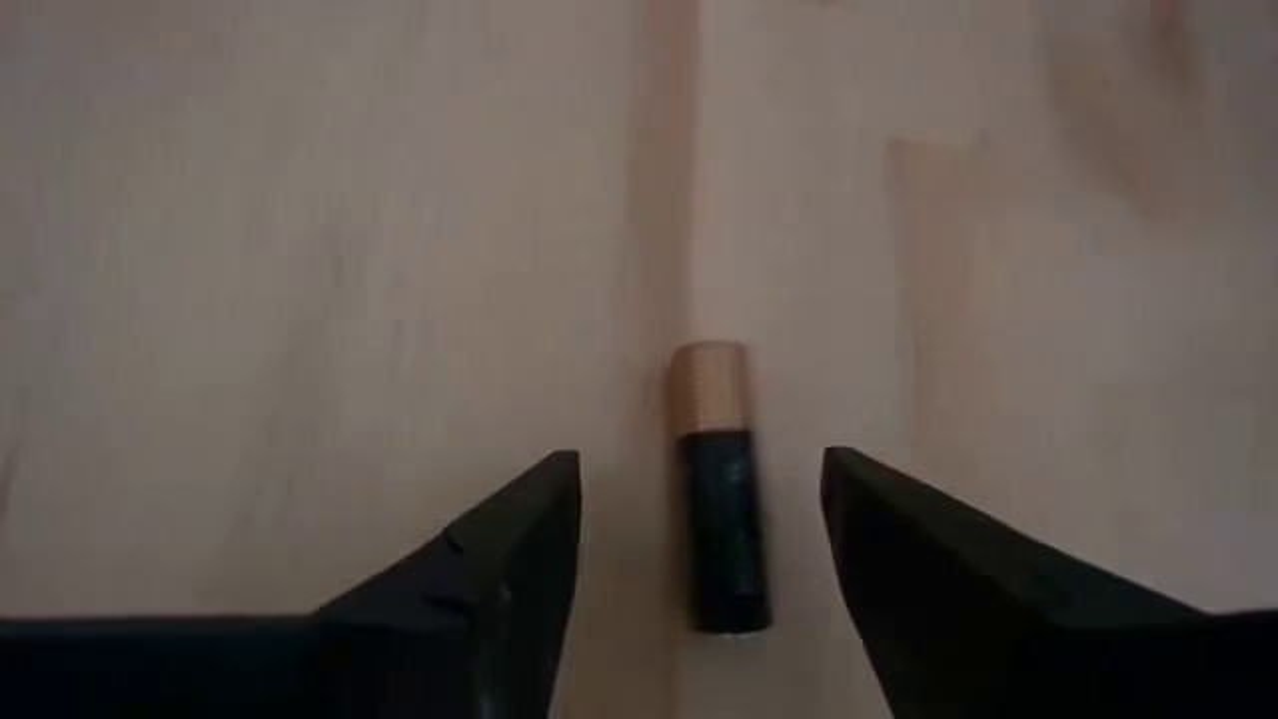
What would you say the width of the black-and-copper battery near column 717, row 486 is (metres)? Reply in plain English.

The span of the black-and-copper battery near column 717, row 486 from edge to edge is 0.012 m.

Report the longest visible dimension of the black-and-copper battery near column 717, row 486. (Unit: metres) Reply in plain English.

Lengthwise, the black-and-copper battery near column 717, row 486 comes in at around 0.048 m.

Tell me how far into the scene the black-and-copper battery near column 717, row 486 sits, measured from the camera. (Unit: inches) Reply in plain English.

The distance between the lens and the black-and-copper battery near column 717, row 486 is 4.2 in.

